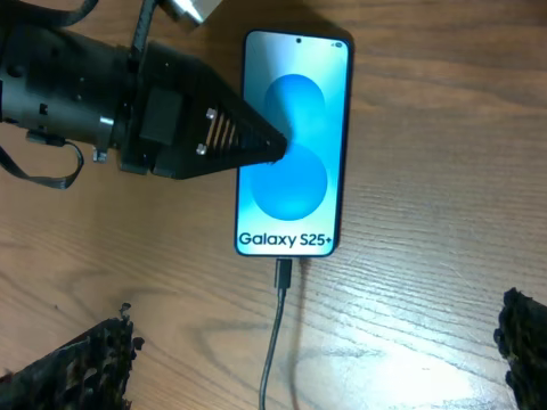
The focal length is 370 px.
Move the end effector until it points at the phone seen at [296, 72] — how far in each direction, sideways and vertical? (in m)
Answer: left 0.003 and up 0.047
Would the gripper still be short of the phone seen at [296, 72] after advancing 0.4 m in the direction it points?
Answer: Nope.
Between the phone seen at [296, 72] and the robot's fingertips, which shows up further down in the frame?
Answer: The robot's fingertips.
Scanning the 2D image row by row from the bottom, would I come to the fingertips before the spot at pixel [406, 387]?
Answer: Nope.
